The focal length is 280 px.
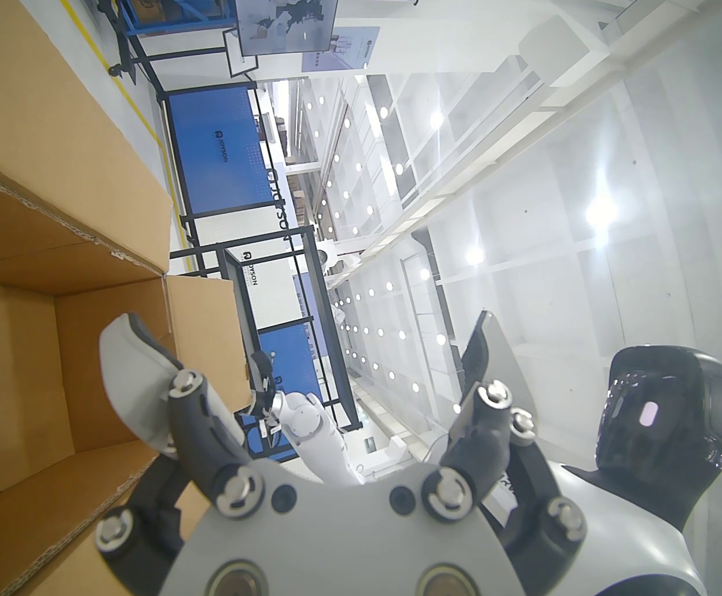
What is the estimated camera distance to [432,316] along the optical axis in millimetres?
5590

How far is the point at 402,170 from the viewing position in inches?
203.27

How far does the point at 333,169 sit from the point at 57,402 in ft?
21.083

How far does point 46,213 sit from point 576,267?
15.292ft

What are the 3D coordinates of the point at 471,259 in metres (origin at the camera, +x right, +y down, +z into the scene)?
(1.866, -0.658, 4.799)

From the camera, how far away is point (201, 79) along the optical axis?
2.989 m

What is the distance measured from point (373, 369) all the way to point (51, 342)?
687.0 cm

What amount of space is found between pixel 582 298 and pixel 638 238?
3.081 feet

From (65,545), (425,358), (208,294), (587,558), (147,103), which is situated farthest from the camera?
(425,358)

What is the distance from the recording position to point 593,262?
3529 millimetres

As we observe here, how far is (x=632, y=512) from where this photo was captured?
0.997ft

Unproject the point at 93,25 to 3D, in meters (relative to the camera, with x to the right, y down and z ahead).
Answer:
(-1.894, -1.953, 1.623)

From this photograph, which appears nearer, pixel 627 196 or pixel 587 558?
pixel 587 558

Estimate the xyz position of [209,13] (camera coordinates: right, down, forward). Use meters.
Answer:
(-1.322, -2.522, 2.211)

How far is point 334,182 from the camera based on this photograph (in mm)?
6165

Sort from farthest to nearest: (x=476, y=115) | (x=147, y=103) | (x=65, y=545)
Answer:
(x=476, y=115) → (x=147, y=103) → (x=65, y=545)

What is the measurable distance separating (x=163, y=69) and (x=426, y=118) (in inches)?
142.60

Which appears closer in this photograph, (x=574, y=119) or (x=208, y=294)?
(x=208, y=294)

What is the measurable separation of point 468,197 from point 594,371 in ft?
10.312

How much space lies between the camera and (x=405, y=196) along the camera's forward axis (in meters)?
5.310

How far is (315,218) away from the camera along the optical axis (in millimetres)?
6252

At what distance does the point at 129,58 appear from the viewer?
2016mm

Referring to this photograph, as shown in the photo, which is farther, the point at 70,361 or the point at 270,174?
the point at 270,174
